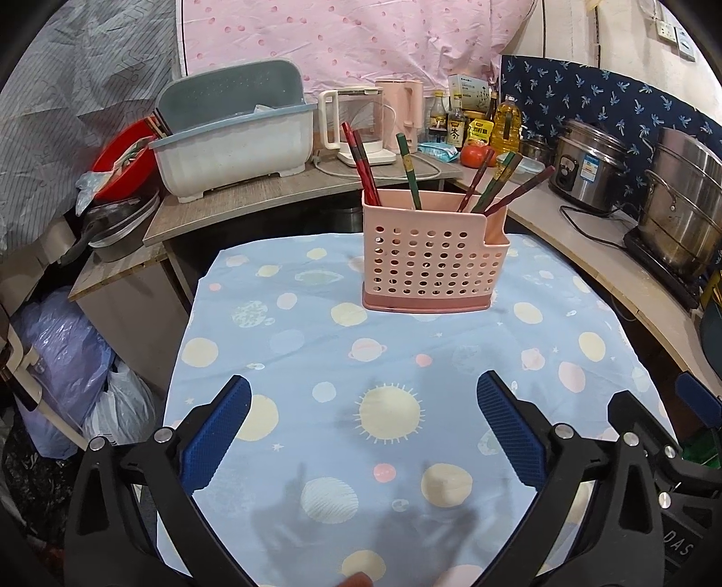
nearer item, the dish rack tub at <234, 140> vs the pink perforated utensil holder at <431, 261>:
the pink perforated utensil holder
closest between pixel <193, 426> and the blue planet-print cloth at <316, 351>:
pixel <193, 426>
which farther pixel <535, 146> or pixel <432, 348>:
pixel <535, 146>
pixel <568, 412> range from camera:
236mm
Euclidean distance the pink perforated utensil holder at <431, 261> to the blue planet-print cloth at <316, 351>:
172mm
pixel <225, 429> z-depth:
77mm
